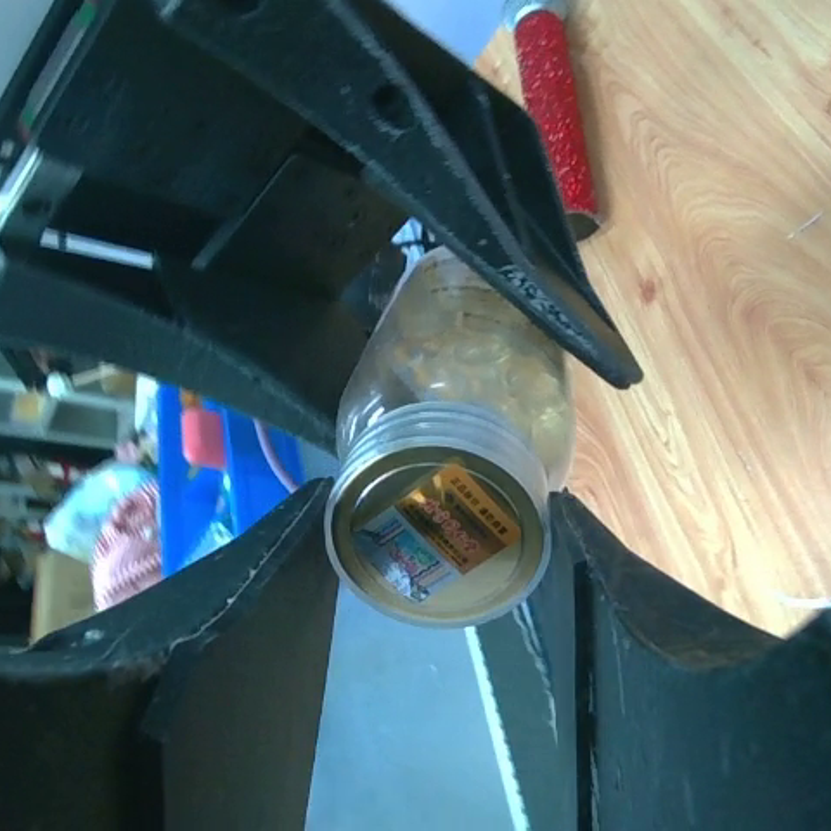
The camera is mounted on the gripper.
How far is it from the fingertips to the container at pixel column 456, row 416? 2.7 cm from the fingertips.
